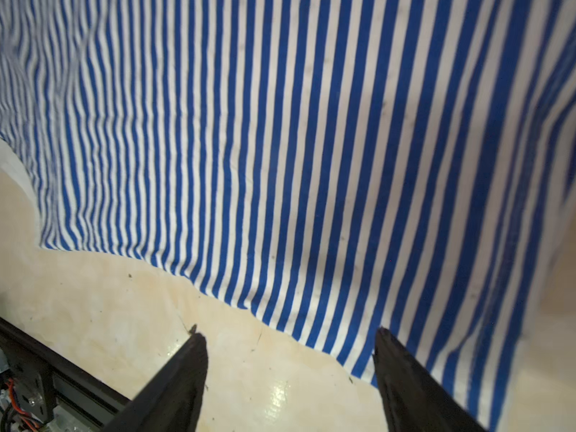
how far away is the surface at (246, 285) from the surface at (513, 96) The distance is about 14.8 cm.
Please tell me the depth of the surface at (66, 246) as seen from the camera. About 22.0 cm from the camera.
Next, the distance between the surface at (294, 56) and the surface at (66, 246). Best guess: 24.8 cm.
